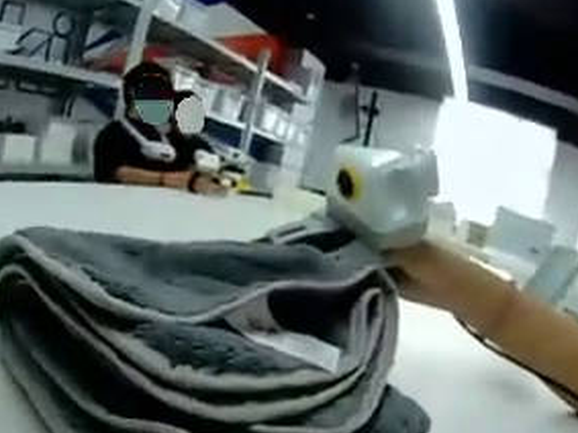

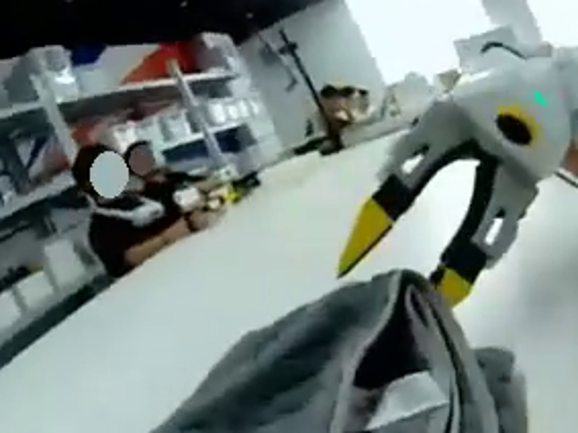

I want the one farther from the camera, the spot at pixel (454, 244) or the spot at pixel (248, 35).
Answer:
spot at pixel (248, 35)
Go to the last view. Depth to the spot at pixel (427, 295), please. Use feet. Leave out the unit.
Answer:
0.8
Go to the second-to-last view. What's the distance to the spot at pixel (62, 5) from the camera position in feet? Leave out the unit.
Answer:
8.0
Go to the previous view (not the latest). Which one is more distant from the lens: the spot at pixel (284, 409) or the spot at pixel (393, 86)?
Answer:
spot at pixel (393, 86)
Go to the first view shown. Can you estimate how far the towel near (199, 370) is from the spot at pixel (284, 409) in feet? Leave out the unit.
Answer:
0.1
